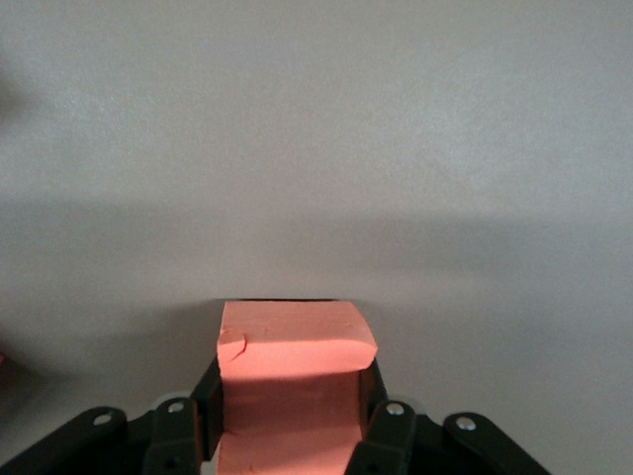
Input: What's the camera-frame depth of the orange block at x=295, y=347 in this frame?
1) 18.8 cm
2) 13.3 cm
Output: 2) 13.3 cm
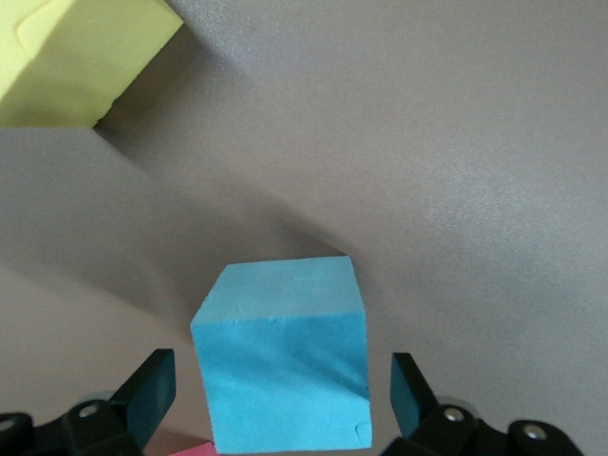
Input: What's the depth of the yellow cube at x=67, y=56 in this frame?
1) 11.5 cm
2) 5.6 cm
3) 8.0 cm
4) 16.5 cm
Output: 1) 11.5 cm
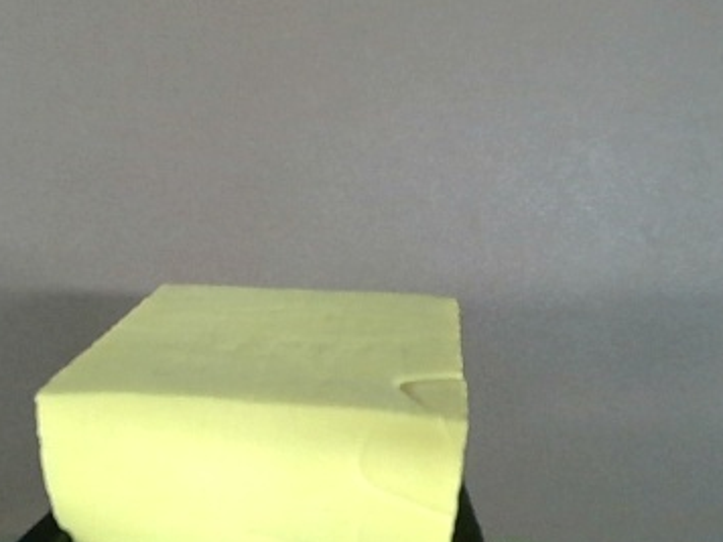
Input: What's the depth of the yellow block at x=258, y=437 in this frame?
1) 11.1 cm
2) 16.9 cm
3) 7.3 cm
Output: 1) 11.1 cm
